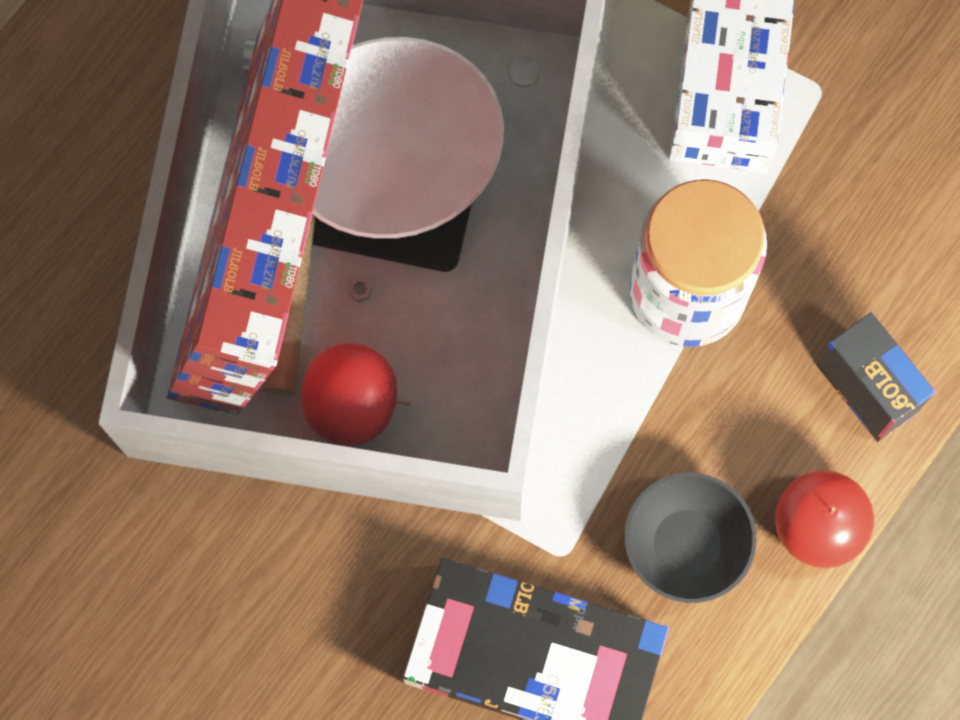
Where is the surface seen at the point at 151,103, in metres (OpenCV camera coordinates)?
(-0.258, -0.201, 1.679)

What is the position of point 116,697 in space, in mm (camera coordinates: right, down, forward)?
(-267, 248, 1569)

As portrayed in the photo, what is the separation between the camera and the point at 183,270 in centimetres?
164.3

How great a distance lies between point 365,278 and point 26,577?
339 mm

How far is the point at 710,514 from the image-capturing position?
159.1cm

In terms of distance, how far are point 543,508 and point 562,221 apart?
222 mm

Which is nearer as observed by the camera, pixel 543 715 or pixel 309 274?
pixel 543 715

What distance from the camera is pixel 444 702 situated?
1.57m

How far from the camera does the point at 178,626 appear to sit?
1581 millimetres

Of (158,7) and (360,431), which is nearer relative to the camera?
(360,431)

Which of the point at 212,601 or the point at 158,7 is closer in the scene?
the point at 212,601

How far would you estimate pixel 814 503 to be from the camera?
1533mm

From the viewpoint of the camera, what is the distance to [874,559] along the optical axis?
2481mm

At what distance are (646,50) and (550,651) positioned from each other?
485 mm

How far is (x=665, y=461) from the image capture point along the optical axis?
160.7 cm

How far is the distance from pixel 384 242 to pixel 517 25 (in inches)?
8.14

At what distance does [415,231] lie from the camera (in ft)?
5.17
